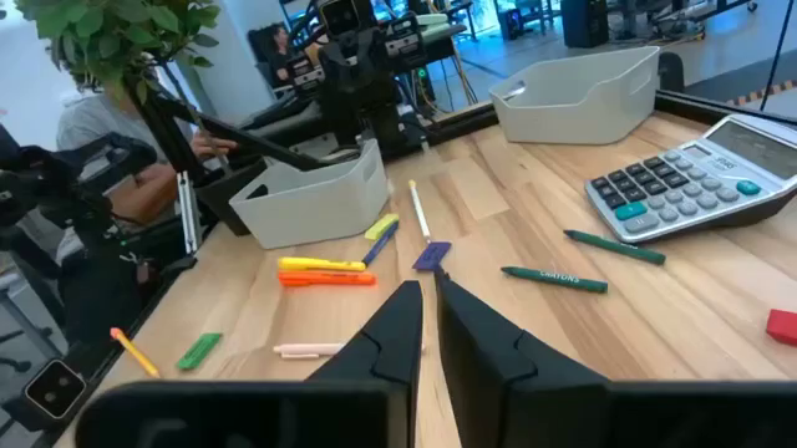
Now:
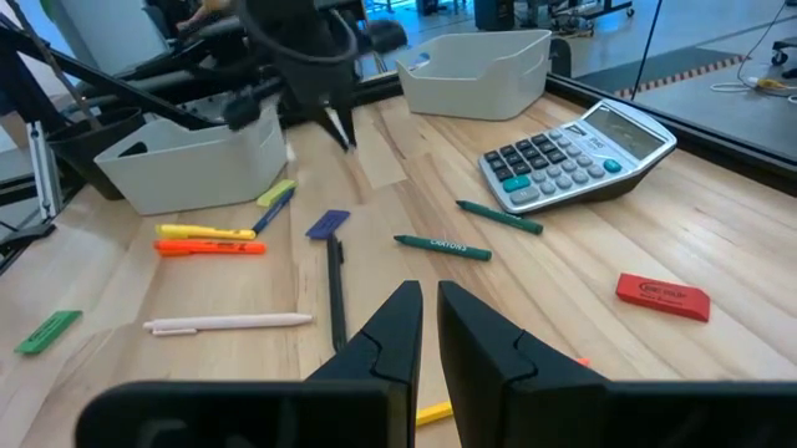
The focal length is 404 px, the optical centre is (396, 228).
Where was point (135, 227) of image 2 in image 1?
[260, 259]
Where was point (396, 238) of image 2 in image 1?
[503, 269]
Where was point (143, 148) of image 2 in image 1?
[265, 190]
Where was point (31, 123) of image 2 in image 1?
[180, 173]
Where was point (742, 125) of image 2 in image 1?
out of view
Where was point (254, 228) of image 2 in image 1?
[364, 260]
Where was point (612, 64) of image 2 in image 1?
[731, 67]
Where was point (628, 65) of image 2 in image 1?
[753, 66]
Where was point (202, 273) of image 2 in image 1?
[320, 302]
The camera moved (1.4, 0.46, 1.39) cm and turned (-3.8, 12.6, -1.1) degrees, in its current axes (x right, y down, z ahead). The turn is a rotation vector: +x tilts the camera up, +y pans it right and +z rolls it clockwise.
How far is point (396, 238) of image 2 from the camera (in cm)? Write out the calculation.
Match in image 1: (503, 269)
Lens distortion: small
Corrected for the turn = (503, 269) rotated by (3.8, -12.6, 1.1) degrees = (411, 242)
Disparity in x = 411 - 396 = 15 px
Pixels from centre = 411 - 396 = 15 px
Depth = (focal length * move right - pixels from centre * move ahead) / disparity = (404 * 1.4 - 15 * 1.39) / 15 = (565.6 - 20.85) / 15 = 544.75 / 15 = 36.3 cm
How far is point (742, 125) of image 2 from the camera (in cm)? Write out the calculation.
Match in image 1: out of view, so can't triangulate
Depth by eye ≈ 222.6 cm
